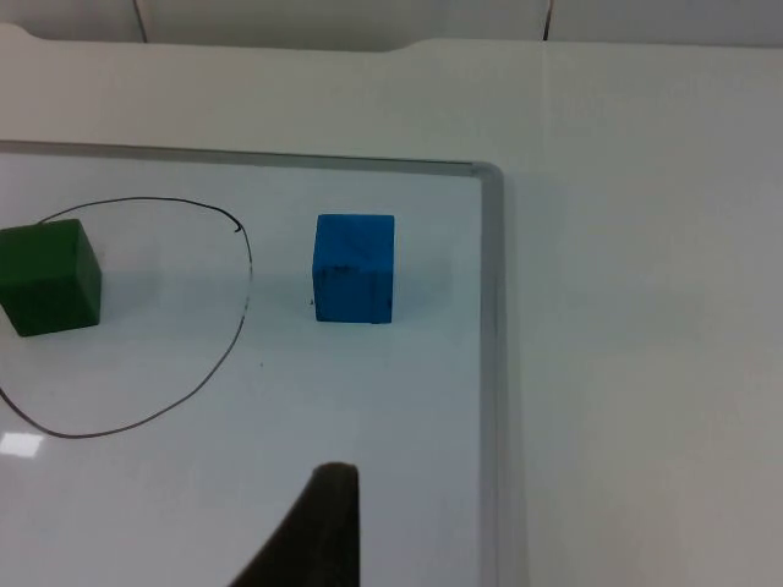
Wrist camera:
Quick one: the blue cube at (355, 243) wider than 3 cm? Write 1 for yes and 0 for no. 1
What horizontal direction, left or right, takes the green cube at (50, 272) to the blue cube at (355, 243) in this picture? right
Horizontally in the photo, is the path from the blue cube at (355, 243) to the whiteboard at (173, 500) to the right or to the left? left
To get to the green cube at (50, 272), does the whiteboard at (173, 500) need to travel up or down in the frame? up
